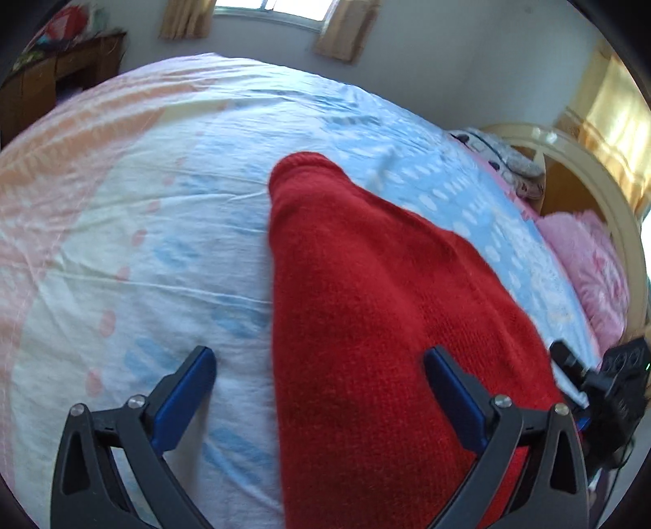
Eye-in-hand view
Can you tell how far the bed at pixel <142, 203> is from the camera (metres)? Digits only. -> 0.141
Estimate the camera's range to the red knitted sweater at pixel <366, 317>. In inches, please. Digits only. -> 3.8
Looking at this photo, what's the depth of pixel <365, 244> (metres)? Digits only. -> 0.127
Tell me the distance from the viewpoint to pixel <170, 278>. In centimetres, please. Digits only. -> 11.9
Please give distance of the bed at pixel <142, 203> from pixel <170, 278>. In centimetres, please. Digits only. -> 7.3
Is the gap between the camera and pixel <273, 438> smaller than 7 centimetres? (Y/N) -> N
